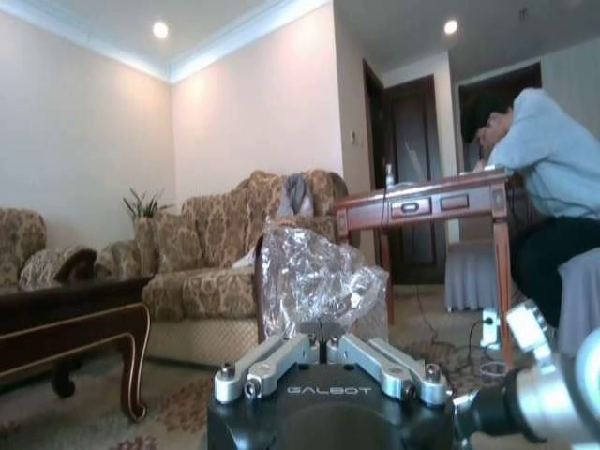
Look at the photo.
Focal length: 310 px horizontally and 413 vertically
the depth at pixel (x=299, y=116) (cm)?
roughly 321.0 cm
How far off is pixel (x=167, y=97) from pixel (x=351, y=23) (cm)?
roughly 257.7 cm
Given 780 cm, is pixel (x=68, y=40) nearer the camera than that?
yep
